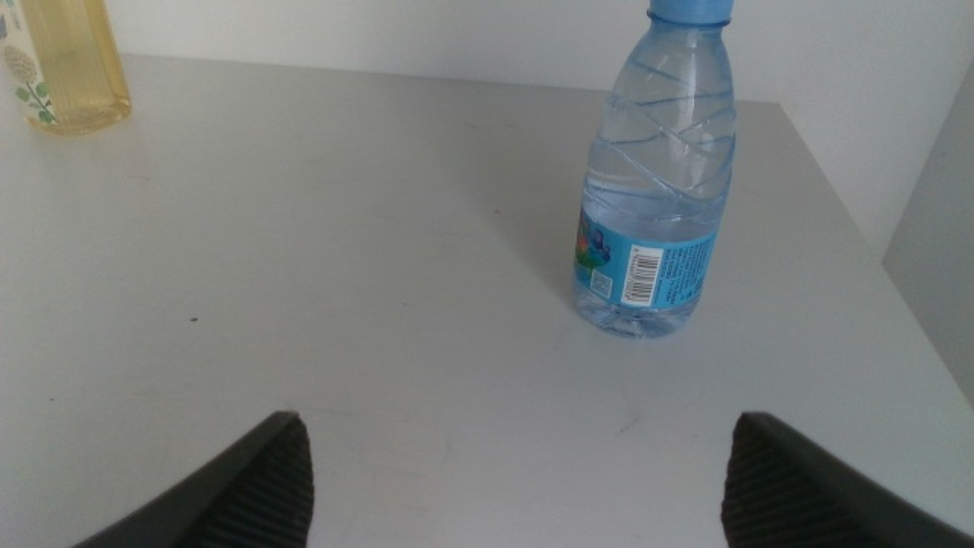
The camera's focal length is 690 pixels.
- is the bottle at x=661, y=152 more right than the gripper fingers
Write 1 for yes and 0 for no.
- 1
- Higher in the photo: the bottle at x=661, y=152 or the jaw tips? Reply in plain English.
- In the photo, the bottle at x=661, y=152 appears higher than the jaw tips.
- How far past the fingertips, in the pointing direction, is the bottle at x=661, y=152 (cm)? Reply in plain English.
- 18.1 centimeters ahead.
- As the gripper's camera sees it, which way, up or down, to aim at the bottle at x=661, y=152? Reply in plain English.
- The answer is up.
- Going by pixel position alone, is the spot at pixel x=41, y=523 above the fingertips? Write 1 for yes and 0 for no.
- 0.
